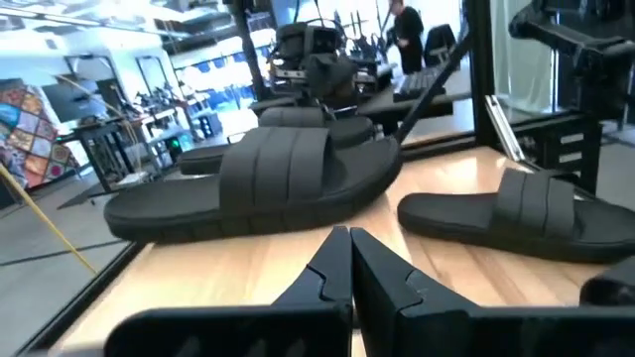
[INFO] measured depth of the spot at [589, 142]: 669 mm
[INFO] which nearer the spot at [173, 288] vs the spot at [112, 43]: the spot at [173, 288]
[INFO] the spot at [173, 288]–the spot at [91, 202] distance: 4323 mm
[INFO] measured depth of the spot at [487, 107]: 647 mm
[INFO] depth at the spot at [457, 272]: 365 mm
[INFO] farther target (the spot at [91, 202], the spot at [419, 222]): the spot at [91, 202]
